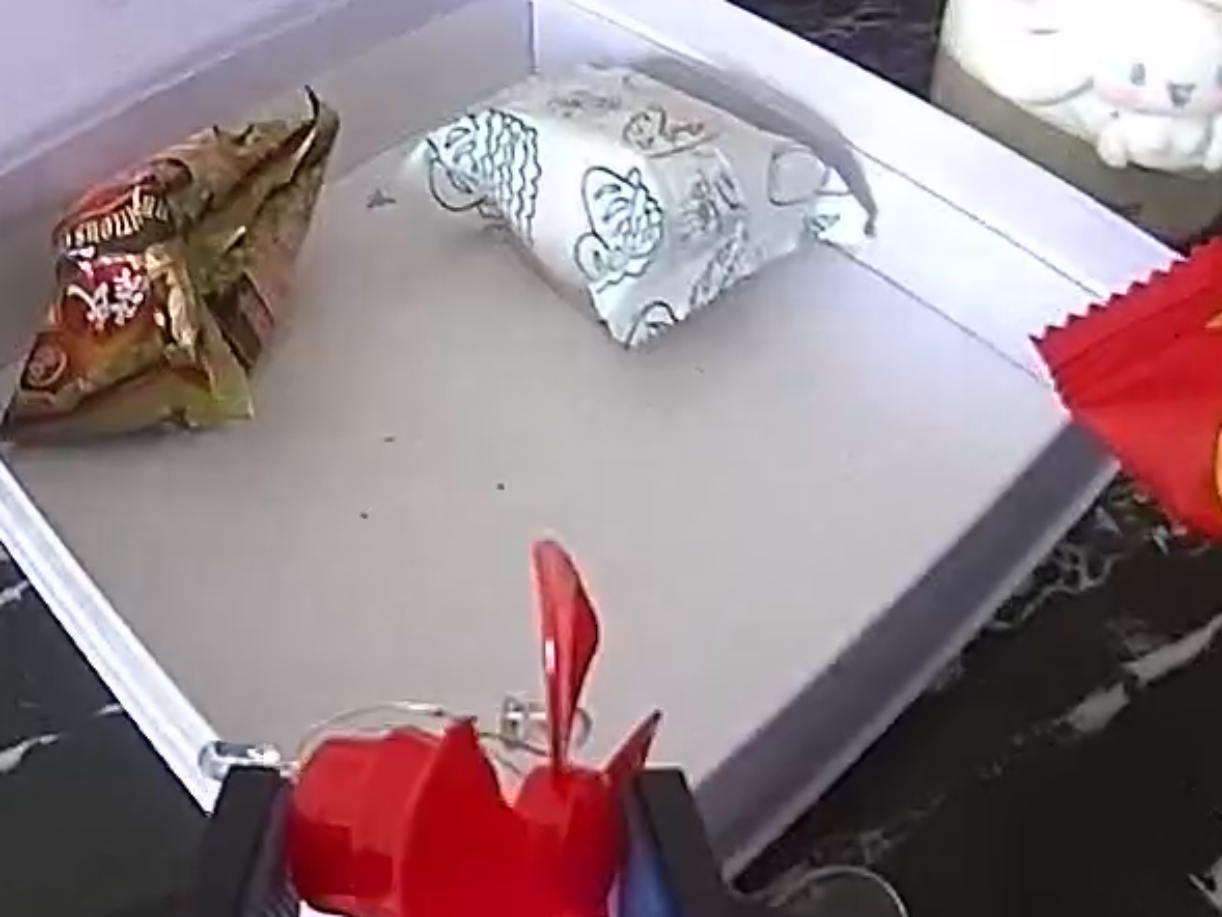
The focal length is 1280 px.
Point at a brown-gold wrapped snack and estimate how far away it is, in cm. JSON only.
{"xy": [164, 301], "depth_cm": 26.9}
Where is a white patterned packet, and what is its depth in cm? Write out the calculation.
Pixel: (629, 189)
Opposite edges: (510, 88), (754, 275)
Apparent span = √((754 − 510)² + (275 − 88)²) = 307 px
Actual span ≈ 7.5 cm
Distance = focal length × actual span ÷ apparent span = 1280 × 7.5 ÷ 307 = 31.3 cm
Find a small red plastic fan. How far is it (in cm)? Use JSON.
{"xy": [496, 897], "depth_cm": 9.7}
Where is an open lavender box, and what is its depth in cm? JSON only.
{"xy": [602, 498], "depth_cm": 28.6}
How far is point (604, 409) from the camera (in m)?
0.304
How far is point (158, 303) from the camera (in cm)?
27.2
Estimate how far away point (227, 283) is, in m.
0.301
